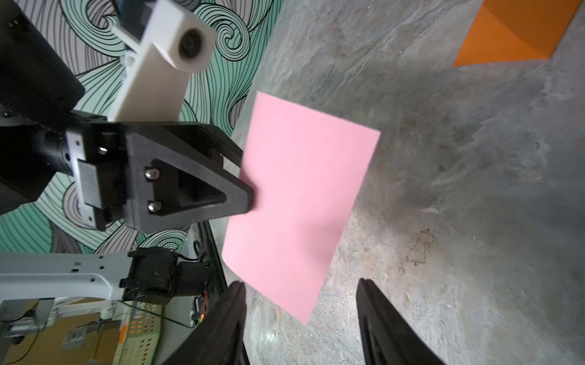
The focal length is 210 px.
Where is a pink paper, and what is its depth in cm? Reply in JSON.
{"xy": [307, 154], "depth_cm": 12.0}
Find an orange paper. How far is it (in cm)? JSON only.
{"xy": [516, 31], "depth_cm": 14.9}
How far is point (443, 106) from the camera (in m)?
0.175
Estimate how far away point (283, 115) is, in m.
0.122
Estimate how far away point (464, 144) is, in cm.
15.7
